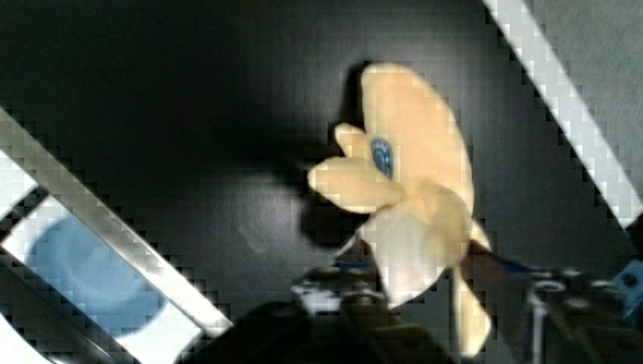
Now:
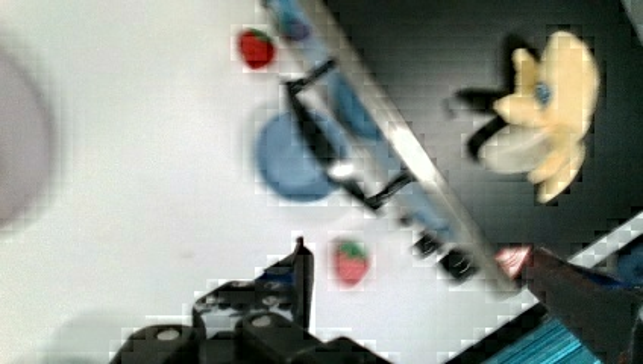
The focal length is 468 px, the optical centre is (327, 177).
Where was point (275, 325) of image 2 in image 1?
on the gripper
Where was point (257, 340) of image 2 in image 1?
on the gripper
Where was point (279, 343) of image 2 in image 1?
on the gripper
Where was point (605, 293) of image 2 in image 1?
on the gripper
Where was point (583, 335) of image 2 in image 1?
on the gripper
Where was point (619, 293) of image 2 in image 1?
on the gripper
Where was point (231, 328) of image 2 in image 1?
on the gripper
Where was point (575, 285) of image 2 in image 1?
on the gripper
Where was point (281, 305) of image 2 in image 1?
on the gripper
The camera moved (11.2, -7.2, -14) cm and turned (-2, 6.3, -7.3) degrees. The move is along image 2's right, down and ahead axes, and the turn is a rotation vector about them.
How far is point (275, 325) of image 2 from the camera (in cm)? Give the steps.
Same point in image 1: it moves with the camera, so can't triangulate
Depth by eye ≈ 10.1 cm
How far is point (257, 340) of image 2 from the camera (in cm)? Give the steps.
Same point in image 1: it moves with the camera, so can't triangulate
Depth by eye ≈ 9.6 cm
